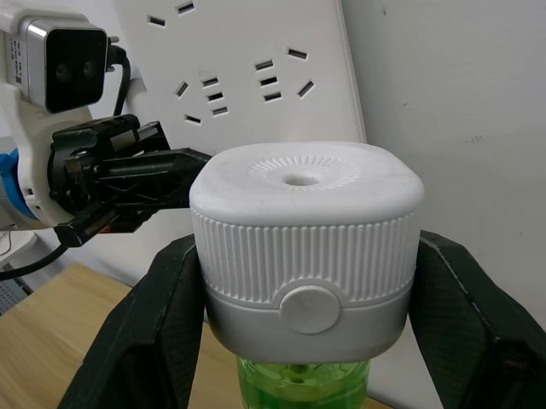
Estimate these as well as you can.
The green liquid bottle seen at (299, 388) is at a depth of 8.8 centimetres.
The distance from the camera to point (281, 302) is 7.1 centimetres.
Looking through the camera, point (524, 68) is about 12.5 centimetres away.
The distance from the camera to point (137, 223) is 18.1 centimetres.
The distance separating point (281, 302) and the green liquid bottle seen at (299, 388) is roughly 3.2 centimetres.
